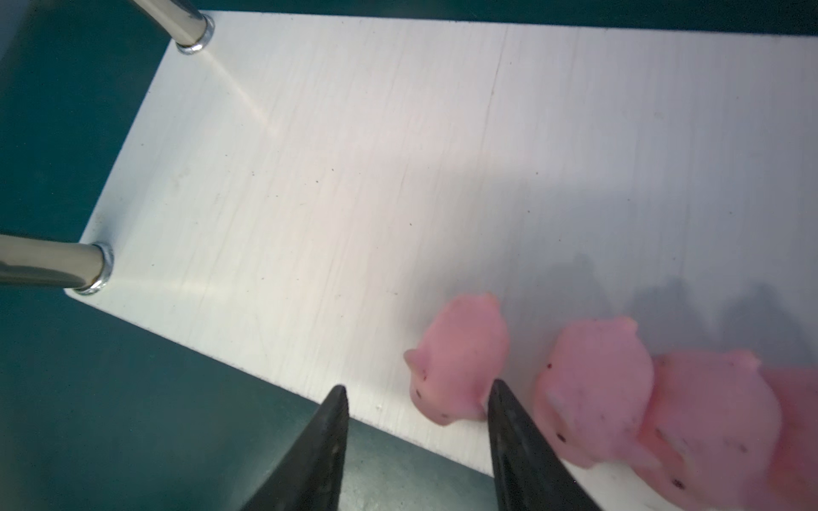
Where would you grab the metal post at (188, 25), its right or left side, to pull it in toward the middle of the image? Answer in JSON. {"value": "right"}
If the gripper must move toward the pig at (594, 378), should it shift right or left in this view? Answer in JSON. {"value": "right"}
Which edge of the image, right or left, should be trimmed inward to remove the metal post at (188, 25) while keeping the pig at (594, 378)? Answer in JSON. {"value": "left"}
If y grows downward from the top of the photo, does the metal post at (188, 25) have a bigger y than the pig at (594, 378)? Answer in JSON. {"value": "no"}
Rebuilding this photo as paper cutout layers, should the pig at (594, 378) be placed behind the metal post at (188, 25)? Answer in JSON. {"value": "no"}
